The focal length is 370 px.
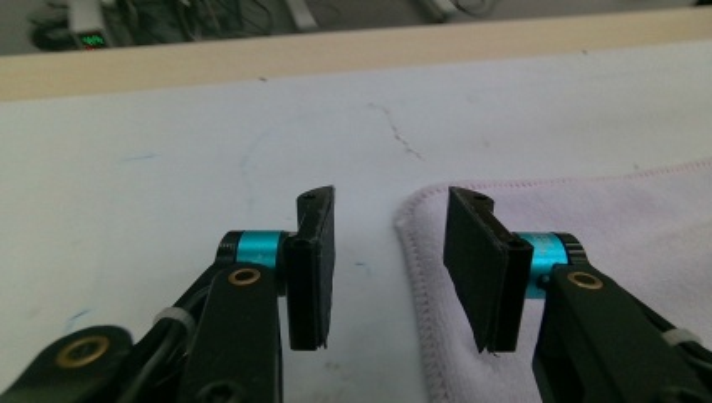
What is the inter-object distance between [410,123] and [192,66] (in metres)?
0.130

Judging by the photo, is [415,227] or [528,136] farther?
[528,136]

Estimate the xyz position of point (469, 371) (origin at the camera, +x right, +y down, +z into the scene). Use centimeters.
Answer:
(3.5, 5.3, 11.3)

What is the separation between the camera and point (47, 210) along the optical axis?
138 mm

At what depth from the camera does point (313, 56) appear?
0.215 m

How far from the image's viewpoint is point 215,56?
0.217m

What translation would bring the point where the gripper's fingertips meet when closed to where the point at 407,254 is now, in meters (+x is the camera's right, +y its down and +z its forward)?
(0.009, 0.012, 0.022)

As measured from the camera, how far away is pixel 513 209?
0.497 ft

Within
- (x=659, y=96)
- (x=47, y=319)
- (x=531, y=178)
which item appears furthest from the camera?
(x=659, y=96)

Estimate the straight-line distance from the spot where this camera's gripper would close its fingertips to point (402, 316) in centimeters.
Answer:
3.3

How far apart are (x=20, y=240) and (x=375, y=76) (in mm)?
170

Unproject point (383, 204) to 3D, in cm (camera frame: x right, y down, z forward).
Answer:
(1.1, 0.1, 14.9)

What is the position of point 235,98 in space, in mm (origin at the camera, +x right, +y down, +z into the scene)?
(-61, -52, 183)

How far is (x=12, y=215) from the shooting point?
136 mm

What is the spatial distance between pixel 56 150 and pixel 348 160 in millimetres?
127

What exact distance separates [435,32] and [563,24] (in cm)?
10.0

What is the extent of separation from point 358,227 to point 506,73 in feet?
0.453

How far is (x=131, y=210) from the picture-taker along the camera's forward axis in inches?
5.53

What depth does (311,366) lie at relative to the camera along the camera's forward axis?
0.364 feet

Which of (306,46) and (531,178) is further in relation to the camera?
(306,46)

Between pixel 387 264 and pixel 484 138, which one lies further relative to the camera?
pixel 484 138

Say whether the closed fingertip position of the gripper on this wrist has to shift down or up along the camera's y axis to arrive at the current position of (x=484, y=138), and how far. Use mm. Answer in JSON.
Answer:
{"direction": "up", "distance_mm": 38}

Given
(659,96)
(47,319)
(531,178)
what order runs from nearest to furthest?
(47,319), (531,178), (659,96)

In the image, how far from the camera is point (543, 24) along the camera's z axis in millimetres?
263

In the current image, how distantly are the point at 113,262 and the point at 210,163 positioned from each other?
5.3cm

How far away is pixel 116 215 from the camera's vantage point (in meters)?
0.139

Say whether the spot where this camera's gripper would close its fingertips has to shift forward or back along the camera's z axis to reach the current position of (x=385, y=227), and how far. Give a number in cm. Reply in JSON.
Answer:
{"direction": "forward", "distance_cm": 2.9}
